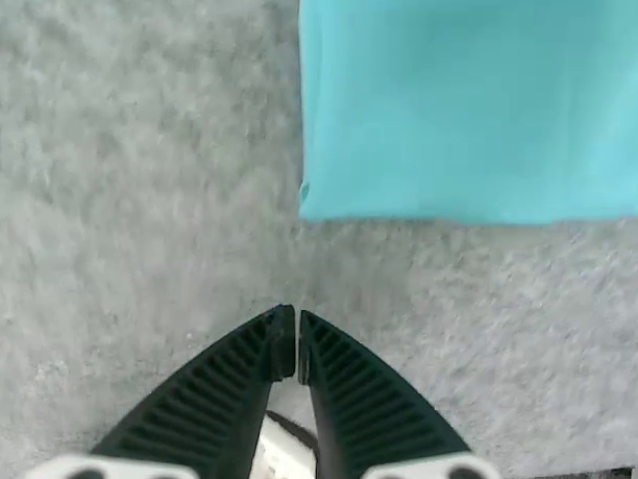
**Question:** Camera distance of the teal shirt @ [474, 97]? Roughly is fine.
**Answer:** Its depth is about 17 centimeters.

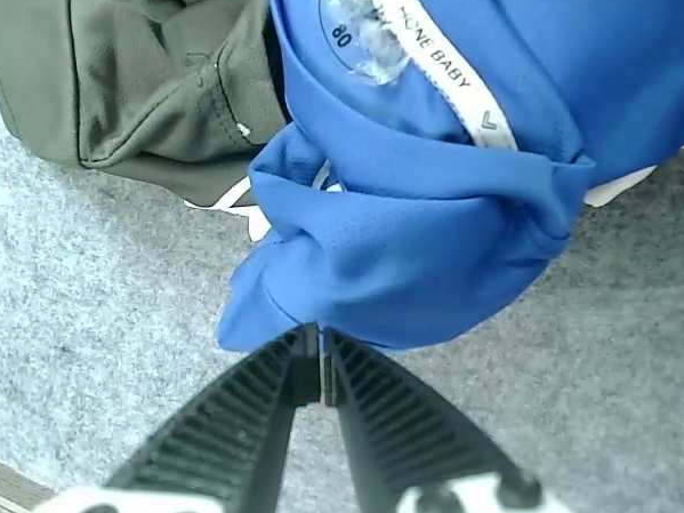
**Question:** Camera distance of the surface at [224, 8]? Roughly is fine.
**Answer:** Its depth is about 18 centimeters.

